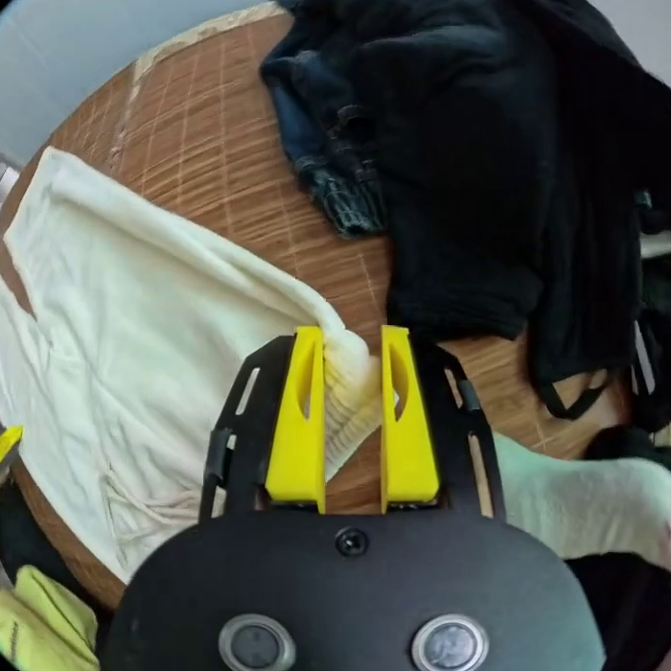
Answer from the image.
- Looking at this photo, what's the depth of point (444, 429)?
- 71 mm
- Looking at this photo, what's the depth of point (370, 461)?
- 206 mm
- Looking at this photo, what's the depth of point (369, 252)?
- 236 mm
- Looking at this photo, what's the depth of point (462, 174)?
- 171 mm
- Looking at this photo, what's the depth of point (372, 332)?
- 223 mm
